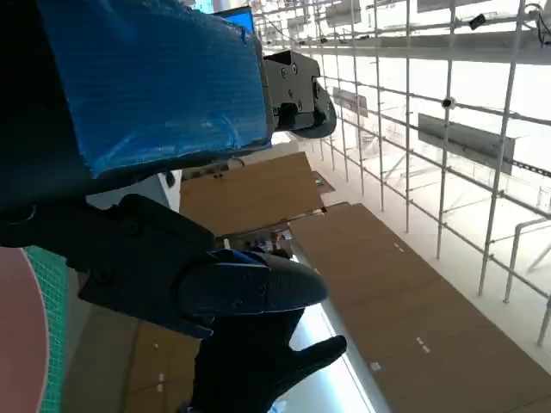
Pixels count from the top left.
- pixel (21, 342) range from camera: 0.269 m.
- pixel (49, 269)/pixel (15, 380) closer to camera: Pixel (15, 380).
- distance from camera to pixel (27, 340): 0.270 m.
- estimated 3D distance, pixel (27, 340) to pixel (59, 335): 0.229 m.
- more remote of pixel (24, 326) and pixel (59, 335): Pixel (59, 335).
- distance camera to pixel (55, 292): 0.484 m.
- Distance (pixel (21, 342), pixel (15, 380)): 0.028 m.
